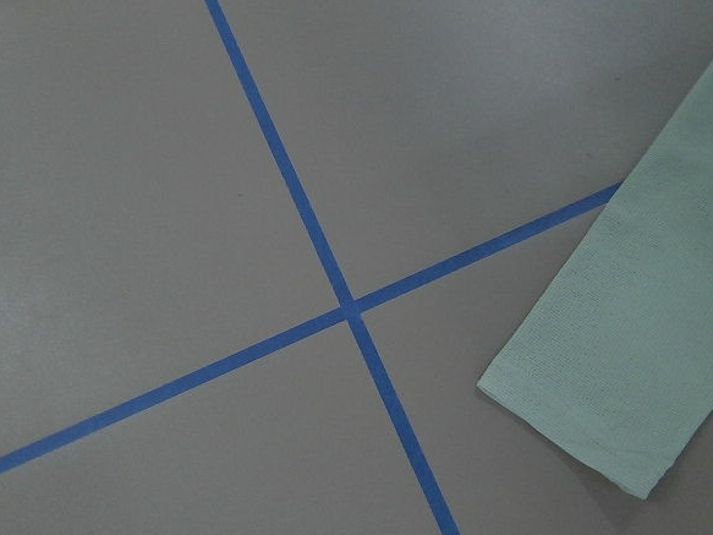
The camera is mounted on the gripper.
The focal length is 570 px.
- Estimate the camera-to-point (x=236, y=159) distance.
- ~42.9 centimeters.
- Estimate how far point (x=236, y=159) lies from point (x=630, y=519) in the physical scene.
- ~35.7 centimeters.
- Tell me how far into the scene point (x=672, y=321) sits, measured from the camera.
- ~37.0 centimeters.
